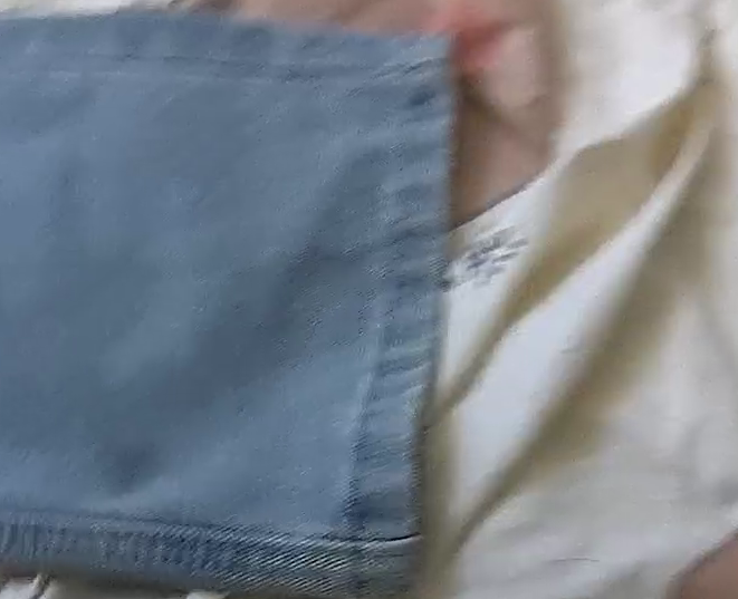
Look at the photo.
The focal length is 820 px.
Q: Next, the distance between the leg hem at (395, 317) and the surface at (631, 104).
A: 12.2 cm.
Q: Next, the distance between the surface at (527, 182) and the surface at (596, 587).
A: 14.0 cm.
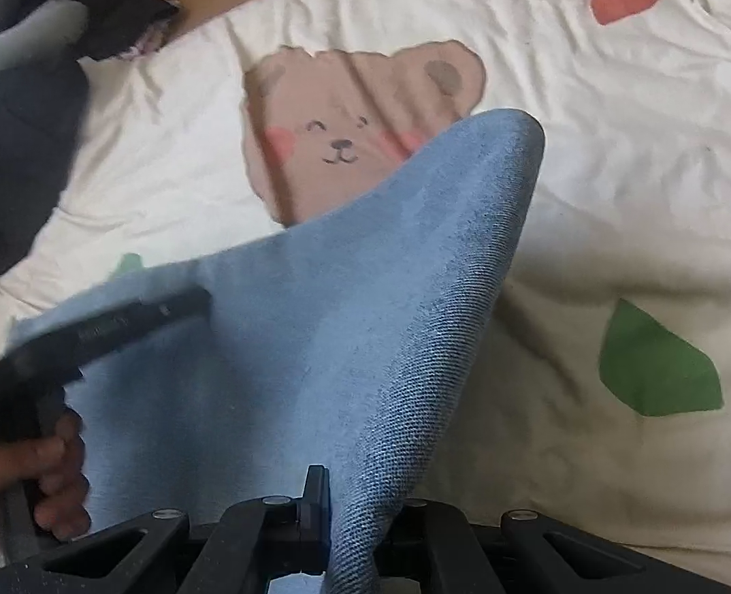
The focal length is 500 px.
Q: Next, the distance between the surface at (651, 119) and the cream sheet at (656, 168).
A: 3.6 cm.
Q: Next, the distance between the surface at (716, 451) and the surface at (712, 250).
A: 10.5 cm.
